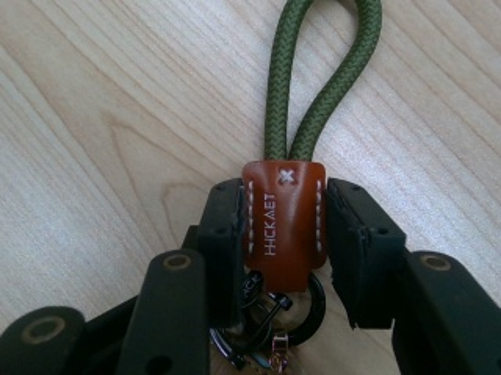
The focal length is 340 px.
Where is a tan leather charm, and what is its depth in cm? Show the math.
Pixel: (282, 183)
Opposite edges: (284, 161), (284, 291)
Size in pixels = 291 − 161 = 130 px
Real size ≈ 3.3 cm
Depth = focal length × real size / size in pixels = 340 × 3.3 / 130 = 8.6 cm
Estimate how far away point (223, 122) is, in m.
0.114
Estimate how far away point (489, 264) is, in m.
0.110
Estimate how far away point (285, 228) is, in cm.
8.5
